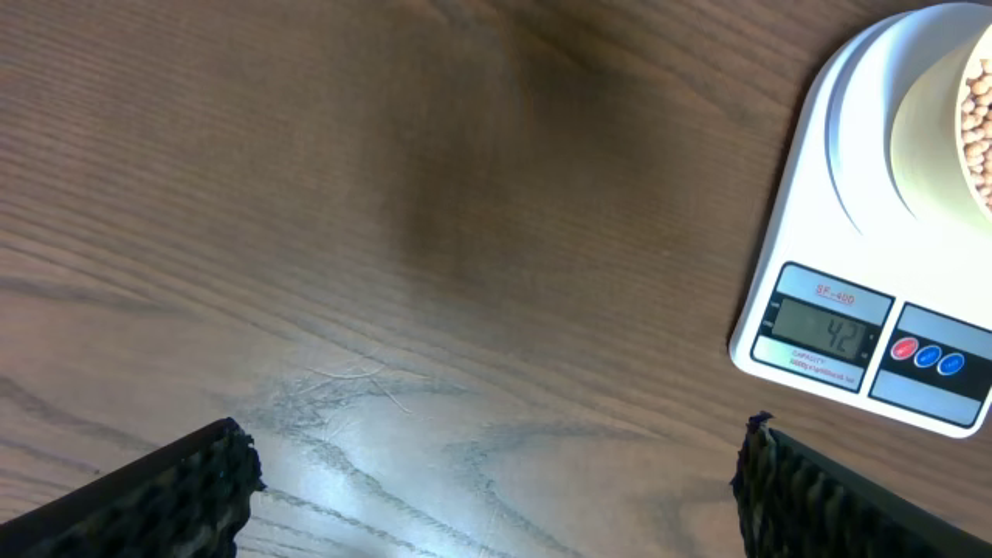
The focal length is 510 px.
**Where do I need to move, side to side and up and down, to be pointing at the pale yellow bowl at (941,196)? (in centimeters)**
20.3 right, 0.6 up

**sideways move needed to align with the white kitchen scale at (865,323)? (in centimeters)**
19.5 right

**Along the direction of approach, how far does the white kitchen scale at (865,323) lie ahead of the tips? (in centimeters)**
15.8

